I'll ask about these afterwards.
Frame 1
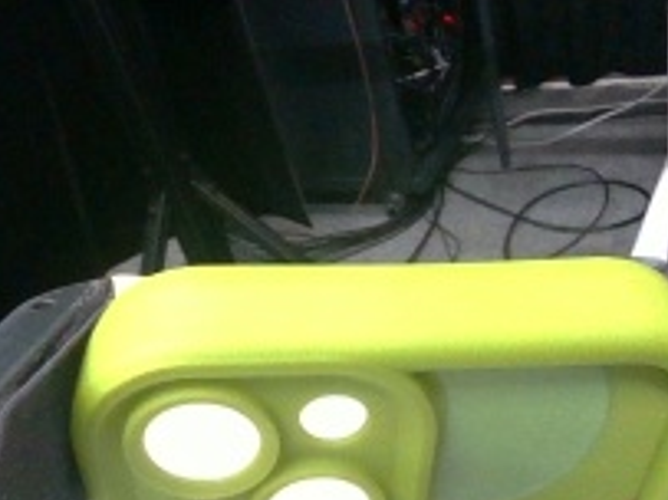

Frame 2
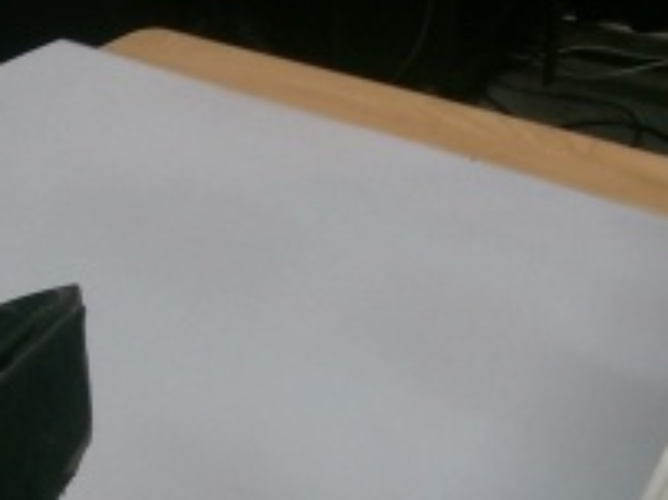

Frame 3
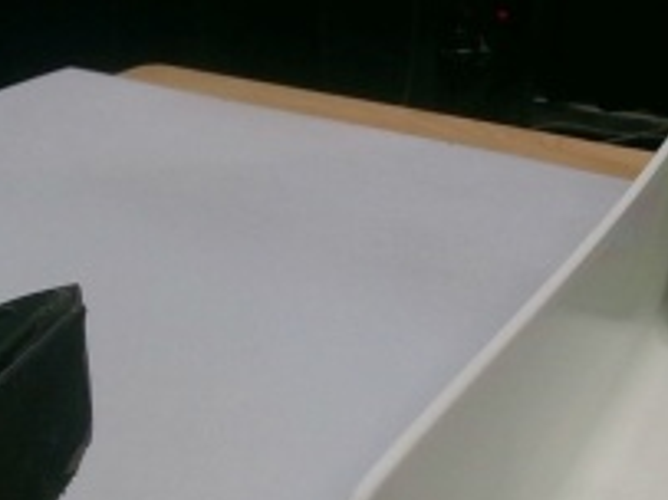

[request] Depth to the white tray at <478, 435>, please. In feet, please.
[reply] roughly 0.5 ft
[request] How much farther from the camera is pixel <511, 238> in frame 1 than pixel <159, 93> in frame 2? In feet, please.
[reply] 3.6 ft
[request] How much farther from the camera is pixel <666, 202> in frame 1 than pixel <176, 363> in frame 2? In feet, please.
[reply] 4.0 ft
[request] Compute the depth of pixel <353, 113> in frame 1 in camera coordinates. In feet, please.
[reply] roughly 5.3 ft
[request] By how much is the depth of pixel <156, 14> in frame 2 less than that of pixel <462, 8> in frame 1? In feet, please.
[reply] 1.2 ft
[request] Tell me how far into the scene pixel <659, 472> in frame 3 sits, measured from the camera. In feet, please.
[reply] roughly 0.8 ft
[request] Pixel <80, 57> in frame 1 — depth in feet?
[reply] roughly 4.8 ft
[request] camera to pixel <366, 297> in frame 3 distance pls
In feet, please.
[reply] roughly 1.1 ft
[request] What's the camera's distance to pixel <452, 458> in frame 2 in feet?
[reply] roughly 0.9 ft
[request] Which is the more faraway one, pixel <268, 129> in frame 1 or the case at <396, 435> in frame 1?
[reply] pixel <268, 129> in frame 1
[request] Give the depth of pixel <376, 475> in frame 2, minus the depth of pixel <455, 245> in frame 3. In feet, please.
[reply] -0.3 ft
